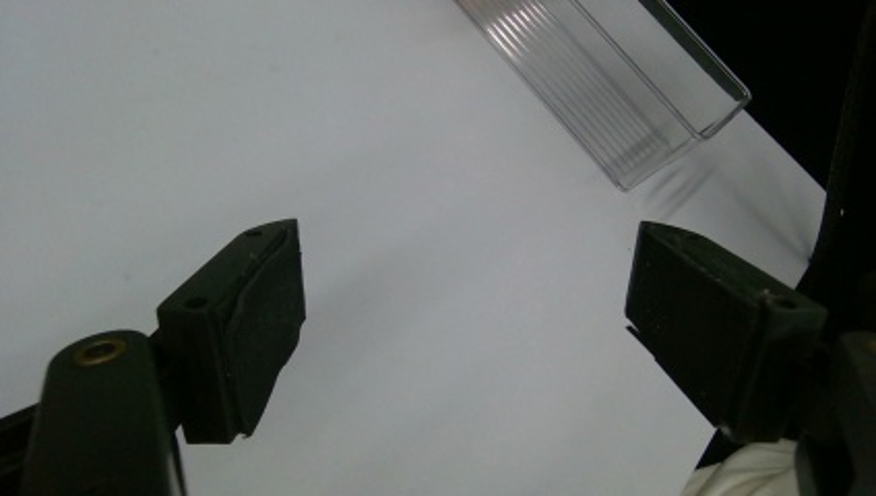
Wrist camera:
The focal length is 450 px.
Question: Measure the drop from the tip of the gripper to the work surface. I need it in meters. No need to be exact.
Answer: roughly 0.14 meters

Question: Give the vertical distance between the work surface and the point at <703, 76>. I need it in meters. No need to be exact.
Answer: roughly 0.06 meters

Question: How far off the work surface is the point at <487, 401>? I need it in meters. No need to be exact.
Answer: roughly 0.00 meters

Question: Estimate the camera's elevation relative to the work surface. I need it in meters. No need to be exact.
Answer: roughly 0.23 meters

